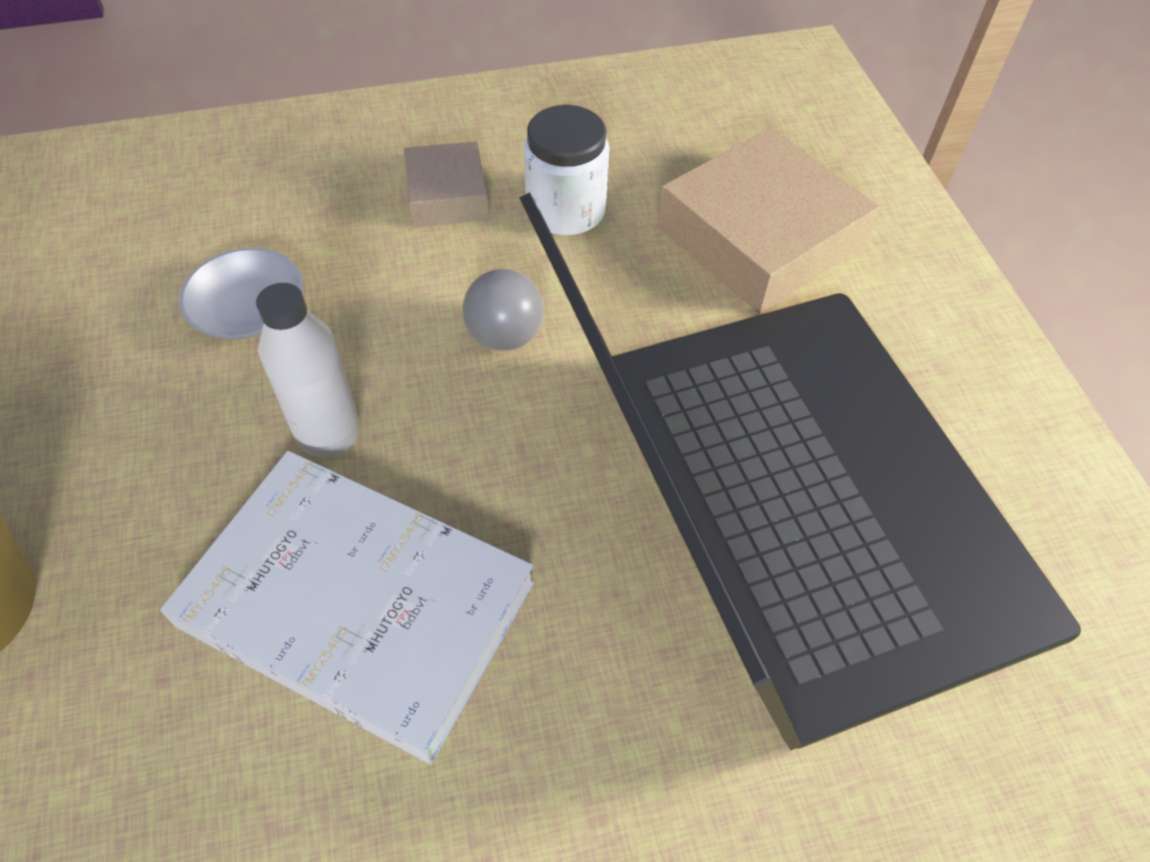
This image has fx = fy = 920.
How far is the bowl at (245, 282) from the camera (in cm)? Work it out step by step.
True size ≈ 9.6 cm
Endpoints: (200, 331), (274, 251)
Size in the image = √((274 − 200)² + (331 − 251)²) = 109 px
Distance = focal length × true size ÷ size in the image = 920 × 9.6 ÷ 109 = 81.0 cm
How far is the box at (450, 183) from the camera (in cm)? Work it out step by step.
True size ≈ 6.8 cm
Endpoints: (408, 187), (483, 180)
Size in the image = √((483 − 408)² + (187 − 180)²) = 75 px
Distance = focal length × true size ÷ size in the image = 920 × 6.8 ÷ 75 = 83.4 cm
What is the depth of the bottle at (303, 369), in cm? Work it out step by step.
True size ≈ 4.9 cm
Endpoints: (271, 383), (338, 355)
Size in the image = √((338 − 271)² + (383 − 355)²) = 73 px
Distance = focal length × true size ÷ size in the image = 920 × 4.9 ÷ 73 = 61.8 cm
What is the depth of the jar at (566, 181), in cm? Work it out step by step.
True size ≈ 11.0 cm
Endpoints: (566, 104), (566, 234)
Size in the image = 234 − 104 = 130 px
Distance = focal length × true size ÷ size in the image = 920 × 11.0 ÷ 130 = 77.8 cm
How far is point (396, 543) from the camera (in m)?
0.636
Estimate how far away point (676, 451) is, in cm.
70.3
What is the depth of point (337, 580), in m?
0.620
